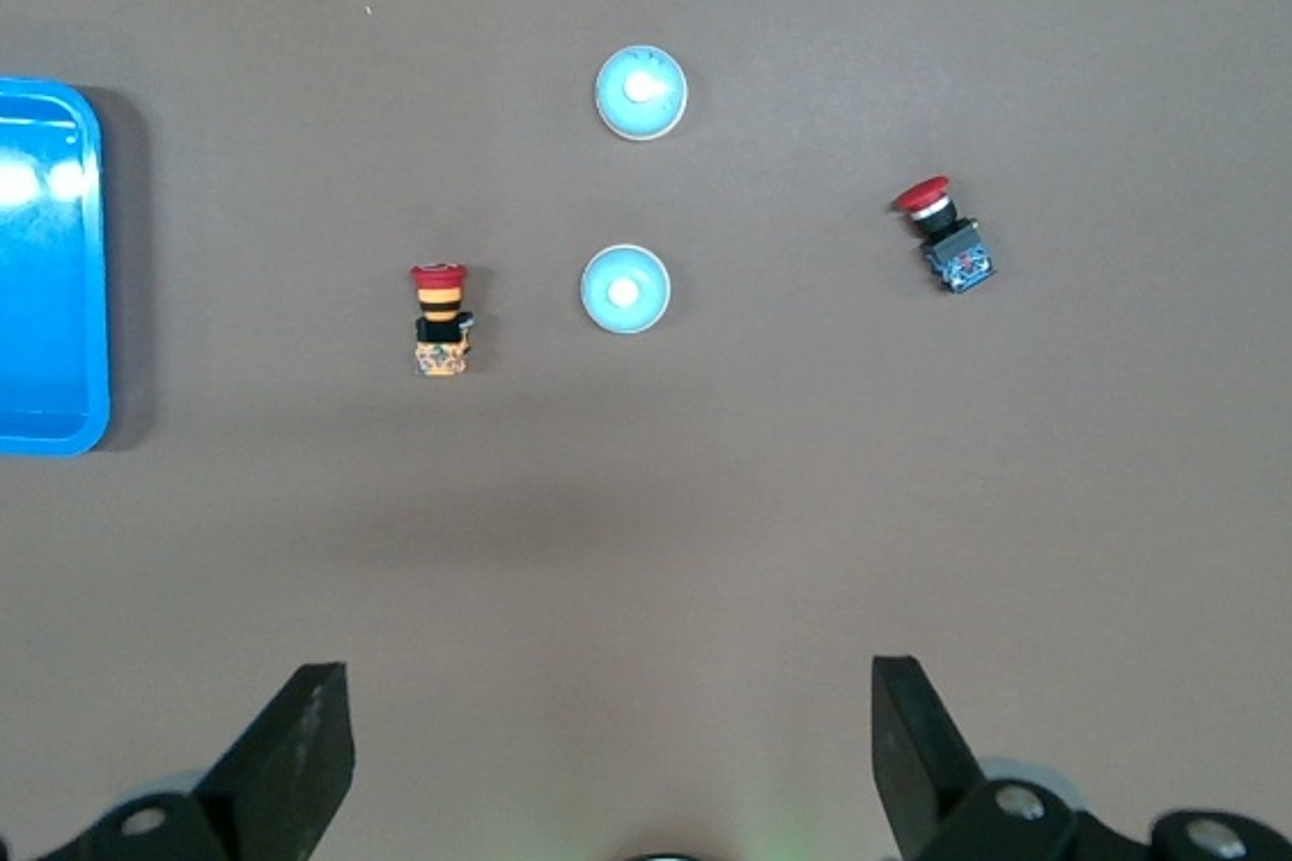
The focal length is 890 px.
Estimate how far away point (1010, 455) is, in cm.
66.6
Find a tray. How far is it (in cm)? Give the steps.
Position in the image: (17, 267)
Endpoints: (19, 79), (19, 453)
Size in the image = 453 - 79 = 374 px
Actual size ≈ 26.2 cm
Depth = focal length · actual size / size in the image = 890 · 26.2 / 374 = 62.3 cm
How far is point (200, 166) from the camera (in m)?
0.636
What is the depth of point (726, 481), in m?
0.670
